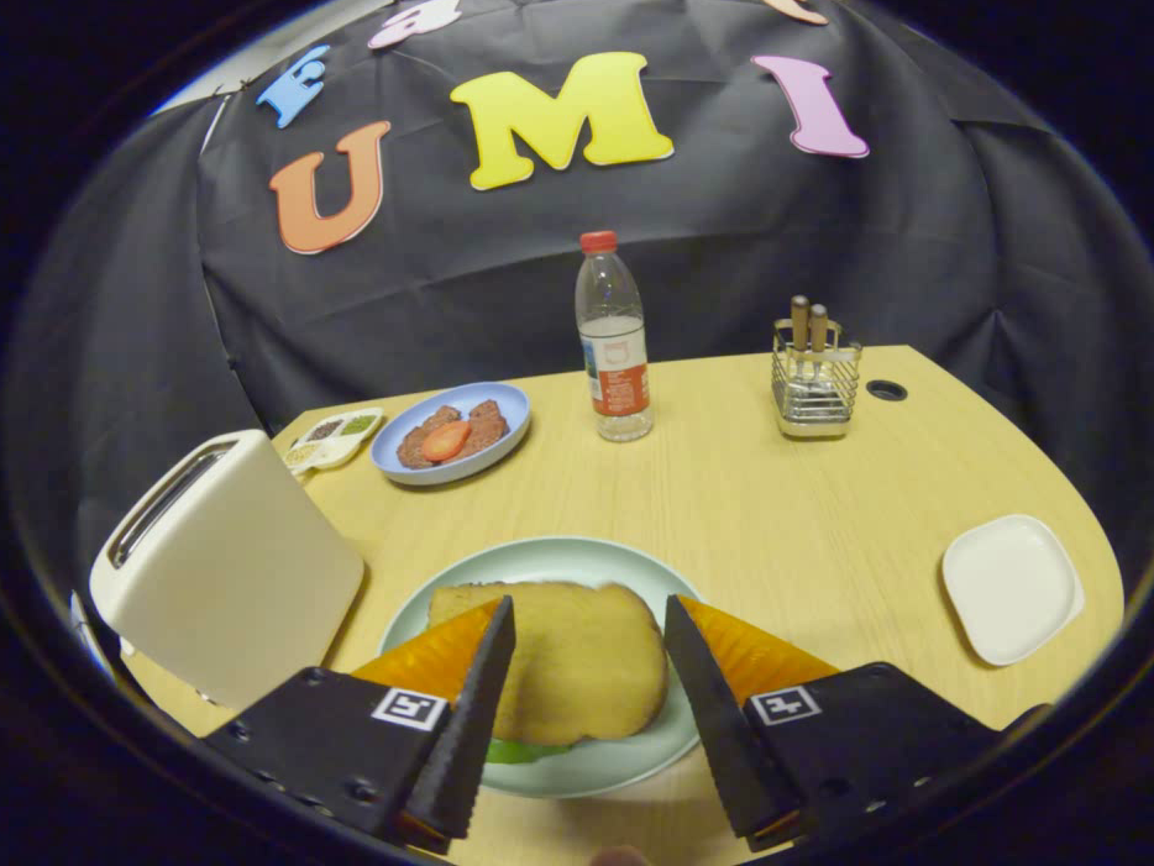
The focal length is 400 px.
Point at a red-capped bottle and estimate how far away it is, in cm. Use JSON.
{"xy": [612, 330], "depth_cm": 36.1}
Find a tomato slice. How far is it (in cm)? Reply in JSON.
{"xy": [441, 444], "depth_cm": 43.3}
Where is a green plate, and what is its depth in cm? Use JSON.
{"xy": [589, 567], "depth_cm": 26.9}
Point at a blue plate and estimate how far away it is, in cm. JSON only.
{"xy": [468, 394], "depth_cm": 55.4}
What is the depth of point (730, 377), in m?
0.520
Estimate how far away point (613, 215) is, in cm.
58.8
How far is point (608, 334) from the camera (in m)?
0.362
